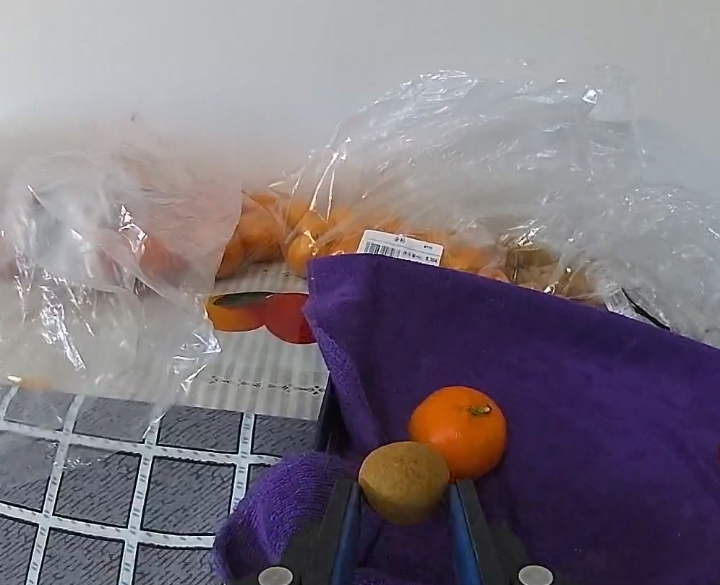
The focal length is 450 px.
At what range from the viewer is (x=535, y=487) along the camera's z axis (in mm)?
177

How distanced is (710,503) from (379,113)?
338mm

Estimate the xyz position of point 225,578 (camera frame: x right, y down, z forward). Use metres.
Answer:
(-0.046, 0.088, 0.116)

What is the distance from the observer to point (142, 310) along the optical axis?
0.203 m

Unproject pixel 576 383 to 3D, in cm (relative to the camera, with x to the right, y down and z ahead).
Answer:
(13.5, 5.3, 25.0)

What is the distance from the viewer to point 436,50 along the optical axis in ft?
1.081

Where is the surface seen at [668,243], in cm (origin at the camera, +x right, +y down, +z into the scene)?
(27.2, -5.7, 33.0)

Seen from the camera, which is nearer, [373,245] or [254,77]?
[373,245]

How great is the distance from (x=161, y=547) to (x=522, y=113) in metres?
0.336

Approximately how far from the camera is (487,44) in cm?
32.5

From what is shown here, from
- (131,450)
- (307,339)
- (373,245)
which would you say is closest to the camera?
(131,450)

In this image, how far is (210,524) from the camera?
0.144 meters

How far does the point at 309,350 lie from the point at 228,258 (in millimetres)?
99

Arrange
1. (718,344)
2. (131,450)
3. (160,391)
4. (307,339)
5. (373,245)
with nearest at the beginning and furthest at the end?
(131,450) < (160,391) < (307,339) < (373,245) < (718,344)

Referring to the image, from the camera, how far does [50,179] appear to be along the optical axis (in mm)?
232

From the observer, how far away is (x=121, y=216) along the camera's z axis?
0.759ft

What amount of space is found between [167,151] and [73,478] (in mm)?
298

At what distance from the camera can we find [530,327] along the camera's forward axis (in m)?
0.269

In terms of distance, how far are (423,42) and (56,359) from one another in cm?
34.0

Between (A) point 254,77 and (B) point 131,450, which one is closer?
(B) point 131,450

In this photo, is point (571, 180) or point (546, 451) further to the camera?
point (571, 180)

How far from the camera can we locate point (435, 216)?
0.329 meters

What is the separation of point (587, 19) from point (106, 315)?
424 millimetres
